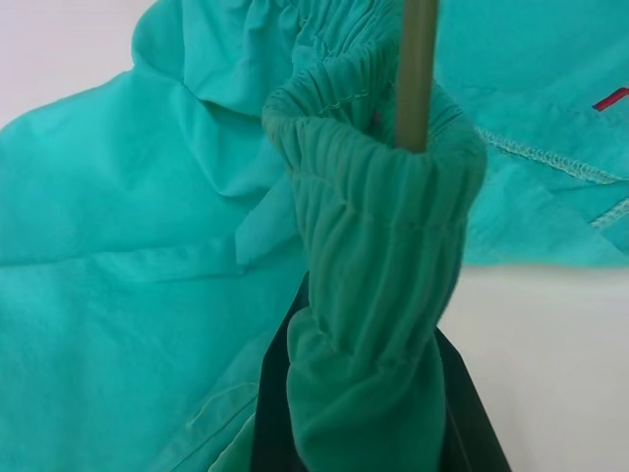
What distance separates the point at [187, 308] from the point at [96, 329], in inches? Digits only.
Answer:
1.5
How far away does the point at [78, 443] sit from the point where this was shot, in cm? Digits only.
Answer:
15.7
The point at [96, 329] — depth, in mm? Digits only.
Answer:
162
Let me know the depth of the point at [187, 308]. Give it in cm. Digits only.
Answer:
16.3
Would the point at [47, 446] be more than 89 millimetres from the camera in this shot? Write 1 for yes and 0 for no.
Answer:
1
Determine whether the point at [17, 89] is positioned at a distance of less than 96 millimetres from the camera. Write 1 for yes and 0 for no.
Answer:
0
